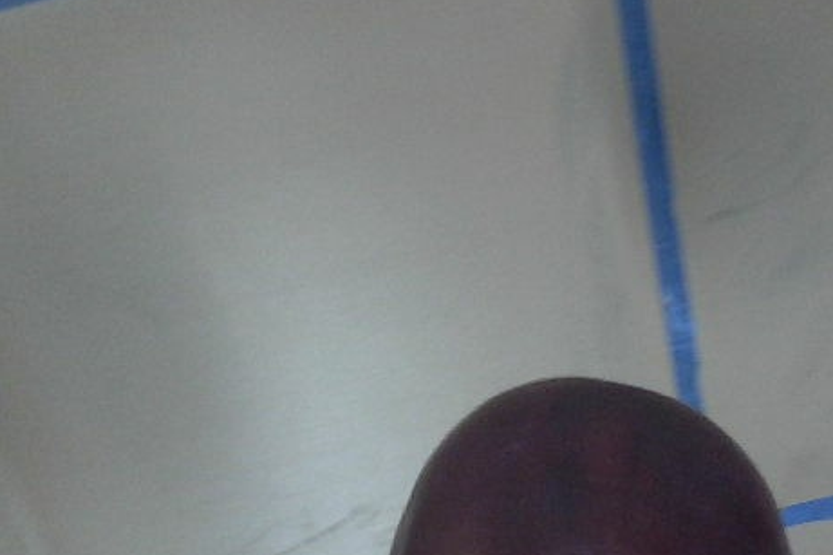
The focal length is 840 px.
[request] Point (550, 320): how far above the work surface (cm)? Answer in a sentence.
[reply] Measured up from the work surface, point (550, 320) is at 0.0 centimetres.
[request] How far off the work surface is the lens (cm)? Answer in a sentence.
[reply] The lens's height over the work surface is 28.4 centimetres.
